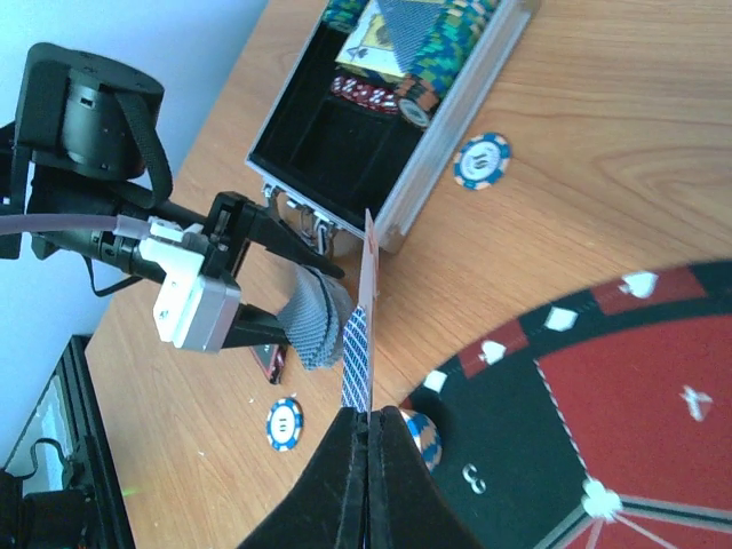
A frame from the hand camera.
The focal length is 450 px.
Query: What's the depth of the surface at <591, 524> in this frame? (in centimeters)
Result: 21 centimeters from the camera.
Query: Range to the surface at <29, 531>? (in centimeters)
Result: About 45 centimeters.
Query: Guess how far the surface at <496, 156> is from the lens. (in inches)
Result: 12 inches.
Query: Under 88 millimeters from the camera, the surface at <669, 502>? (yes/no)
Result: No
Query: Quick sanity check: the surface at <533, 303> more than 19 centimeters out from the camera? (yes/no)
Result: Yes
